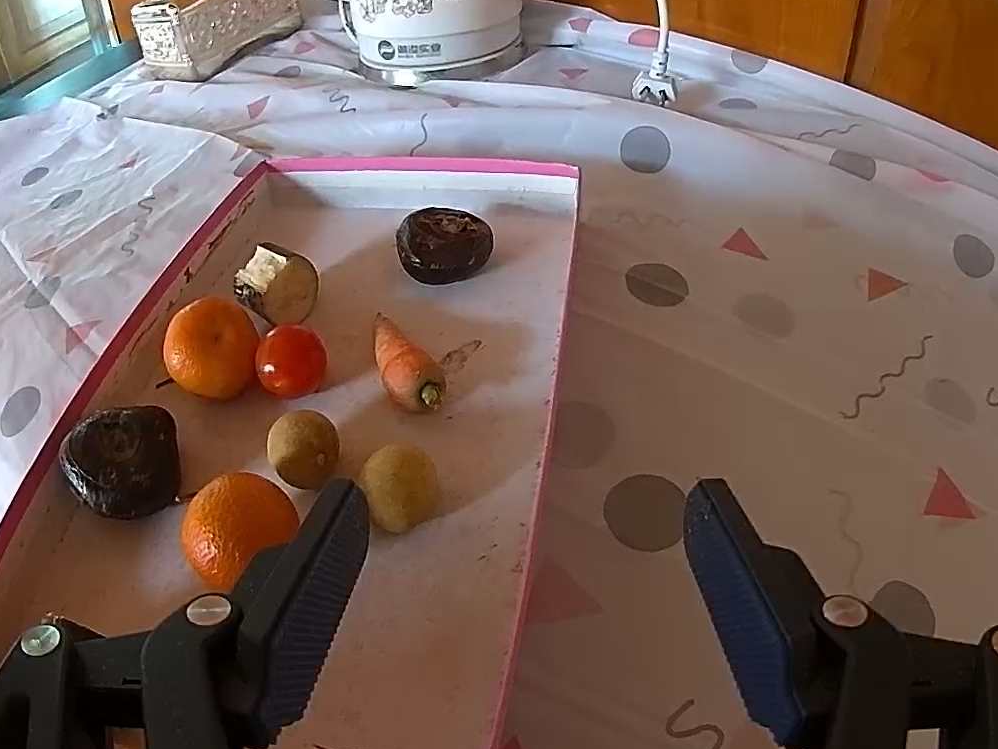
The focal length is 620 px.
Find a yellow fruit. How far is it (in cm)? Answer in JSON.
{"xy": [396, 480], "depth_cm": 18.2}
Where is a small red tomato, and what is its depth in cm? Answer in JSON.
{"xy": [290, 358], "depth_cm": 21.8}
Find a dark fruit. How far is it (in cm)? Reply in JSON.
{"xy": [118, 457], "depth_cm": 18.0}
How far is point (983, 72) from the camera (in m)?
0.341
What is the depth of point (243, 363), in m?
0.218
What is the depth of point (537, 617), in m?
0.171
